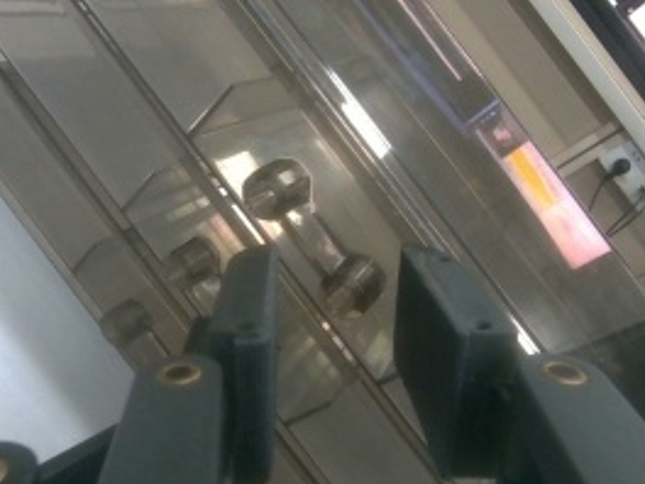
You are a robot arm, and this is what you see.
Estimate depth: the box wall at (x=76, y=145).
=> 5.4in.
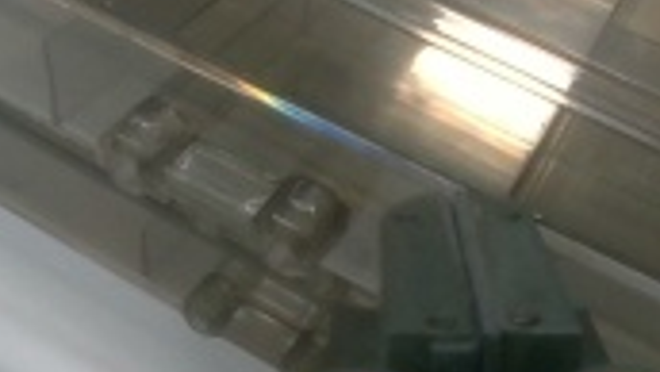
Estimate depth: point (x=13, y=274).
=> 8.1in.
